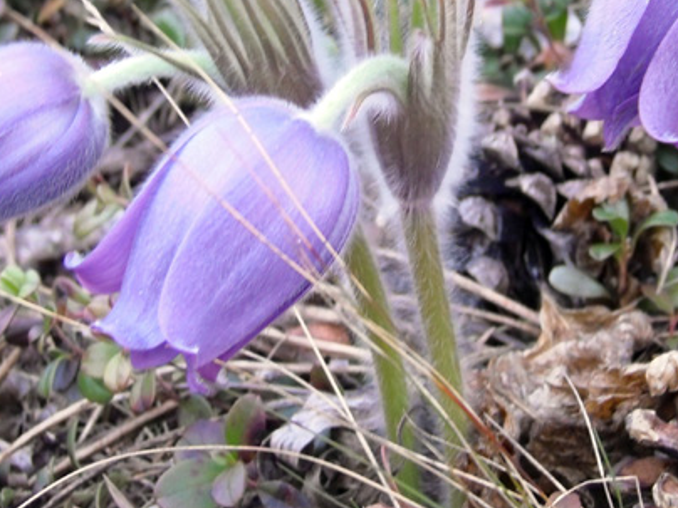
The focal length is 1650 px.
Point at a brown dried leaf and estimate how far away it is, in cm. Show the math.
Pixel: (568, 384)
Endpoints: (522, 443), (628, 312)
Size in pixels = √((628 − 522)² + (443 − 312)²) = 169 px
True size ≈ 2.8 cm
Depth = focal length × true size ÷ size in pixels = 1650 × 2.8 ÷ 169 = 27.3 cm
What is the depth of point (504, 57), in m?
0.356
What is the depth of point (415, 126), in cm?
24.9
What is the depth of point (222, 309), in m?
0.222
